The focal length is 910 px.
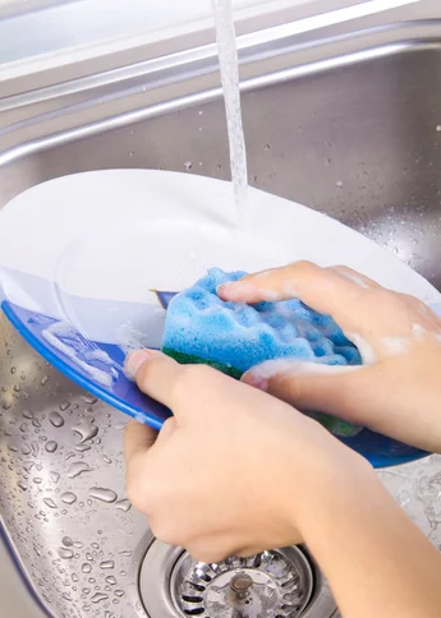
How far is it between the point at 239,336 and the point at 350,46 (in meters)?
0.41

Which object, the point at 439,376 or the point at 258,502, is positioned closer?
the point at 258,502

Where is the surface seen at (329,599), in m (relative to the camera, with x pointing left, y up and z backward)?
(-0.08, -0.22, -0.70)

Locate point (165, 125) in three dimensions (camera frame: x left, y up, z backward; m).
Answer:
(0.05, 0.17, -0.86)

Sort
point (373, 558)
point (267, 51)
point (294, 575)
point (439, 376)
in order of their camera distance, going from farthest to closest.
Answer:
1. point (267, 51)
2. point (294, 575)
3. point (439, 376)
4. point (373, 558)

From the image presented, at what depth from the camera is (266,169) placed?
0.91 metres

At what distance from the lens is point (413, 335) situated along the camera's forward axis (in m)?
0.61

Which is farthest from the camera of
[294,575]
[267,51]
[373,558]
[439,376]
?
[267,51]

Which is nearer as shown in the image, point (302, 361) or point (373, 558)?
point (373, 558)

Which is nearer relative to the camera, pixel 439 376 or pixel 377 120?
pixel 439 376

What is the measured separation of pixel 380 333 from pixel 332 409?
2.5 inches

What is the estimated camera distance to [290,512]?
464 mm

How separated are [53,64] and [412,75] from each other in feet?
1.19

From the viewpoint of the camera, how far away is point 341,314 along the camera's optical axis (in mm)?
639

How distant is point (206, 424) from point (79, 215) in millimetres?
315

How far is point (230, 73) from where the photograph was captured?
27.6 inches

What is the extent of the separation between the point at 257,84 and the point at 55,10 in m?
0.22

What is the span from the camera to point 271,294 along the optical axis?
0.66 meters

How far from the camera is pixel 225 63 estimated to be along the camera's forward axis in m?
0.70

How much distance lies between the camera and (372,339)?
0.62 meters

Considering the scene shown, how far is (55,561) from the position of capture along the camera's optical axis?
0.72m

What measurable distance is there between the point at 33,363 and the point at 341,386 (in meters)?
0.35

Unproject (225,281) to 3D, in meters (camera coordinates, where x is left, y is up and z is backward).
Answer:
(0.00, 0.02, -0.67)
